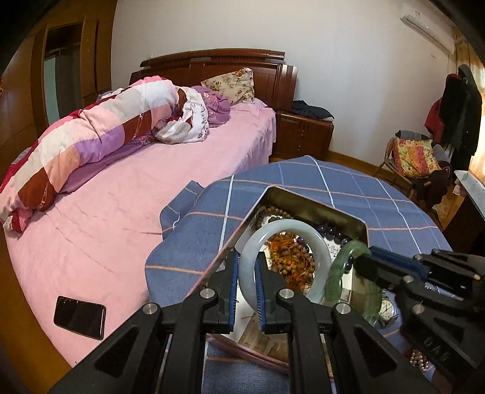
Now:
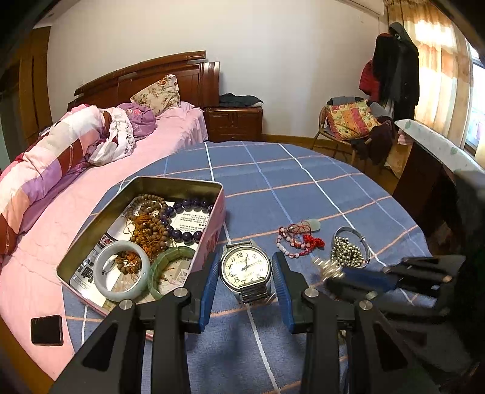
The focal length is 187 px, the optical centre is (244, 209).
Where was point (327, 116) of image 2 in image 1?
[393, 148]
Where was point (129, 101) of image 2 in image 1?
[200, 84]
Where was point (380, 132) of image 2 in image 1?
[439, 177]
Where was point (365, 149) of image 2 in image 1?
[423, 191]
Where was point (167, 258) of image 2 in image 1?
hidden
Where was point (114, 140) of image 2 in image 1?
[188, 121]
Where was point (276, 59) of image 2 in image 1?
[352, 77]
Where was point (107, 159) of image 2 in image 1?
[178, 139]
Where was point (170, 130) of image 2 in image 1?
[245, 125]
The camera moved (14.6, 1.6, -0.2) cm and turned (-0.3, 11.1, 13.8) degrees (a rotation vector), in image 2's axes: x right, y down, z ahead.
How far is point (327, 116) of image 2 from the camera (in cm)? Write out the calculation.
Same point in image 1: (393, 148)
Lens distortion: too large to triangulate
Depth by eye ≈ 127.8 cm
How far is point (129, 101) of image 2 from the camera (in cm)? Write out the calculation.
Same point in image 1: (200, 84)
Lens distortion: too large to triangulate
Depth by eye ≈ 139.7 cm
